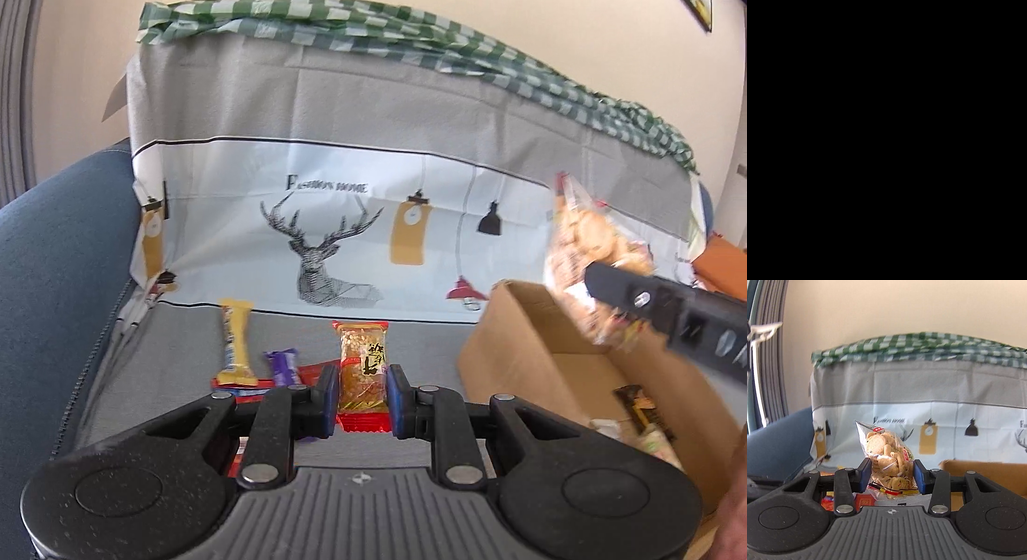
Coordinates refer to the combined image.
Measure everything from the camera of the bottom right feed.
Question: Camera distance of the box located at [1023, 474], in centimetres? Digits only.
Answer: 26

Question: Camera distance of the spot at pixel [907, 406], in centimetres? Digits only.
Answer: 58

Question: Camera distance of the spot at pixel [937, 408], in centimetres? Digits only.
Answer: 54

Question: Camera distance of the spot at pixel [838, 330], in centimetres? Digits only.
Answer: 74

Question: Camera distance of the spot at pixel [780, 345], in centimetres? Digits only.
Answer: 80

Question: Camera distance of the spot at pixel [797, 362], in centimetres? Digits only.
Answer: 83

